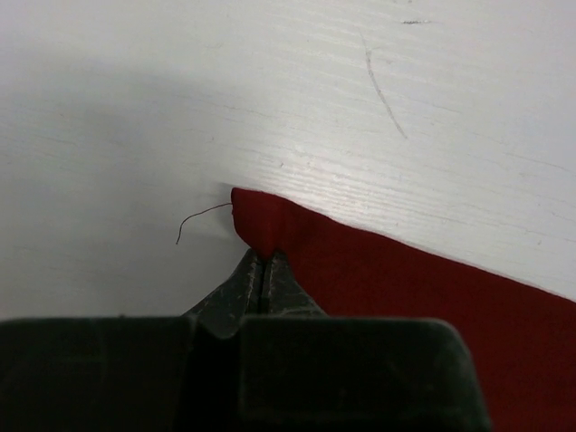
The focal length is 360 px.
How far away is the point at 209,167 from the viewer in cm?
14.3

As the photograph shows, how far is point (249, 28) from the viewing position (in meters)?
0.139

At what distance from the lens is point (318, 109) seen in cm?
14.7

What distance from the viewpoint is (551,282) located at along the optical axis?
6.92 inches

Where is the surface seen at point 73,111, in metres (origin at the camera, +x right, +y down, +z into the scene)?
(-0.081, -0.039, 0.132)

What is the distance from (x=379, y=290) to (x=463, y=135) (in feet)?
0.257

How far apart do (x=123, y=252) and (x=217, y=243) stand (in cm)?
3.8

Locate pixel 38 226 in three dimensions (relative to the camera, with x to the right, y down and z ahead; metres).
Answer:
(-0.097, 0.004, 0.135)

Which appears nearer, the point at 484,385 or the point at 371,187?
the point at 371,187

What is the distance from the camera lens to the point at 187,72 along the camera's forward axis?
0.450ft

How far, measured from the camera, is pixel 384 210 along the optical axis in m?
0.157

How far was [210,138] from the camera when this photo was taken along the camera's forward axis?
14.1 centimetres

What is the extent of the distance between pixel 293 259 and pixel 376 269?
0.124ft

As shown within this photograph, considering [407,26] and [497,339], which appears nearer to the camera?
[407,26]

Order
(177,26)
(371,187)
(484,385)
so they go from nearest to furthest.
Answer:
1. (177,26)
2. (371,187)
3. (484,385)

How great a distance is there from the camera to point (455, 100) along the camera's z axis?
0.512 ft

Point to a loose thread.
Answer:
(199, 213)

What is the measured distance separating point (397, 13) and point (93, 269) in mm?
162
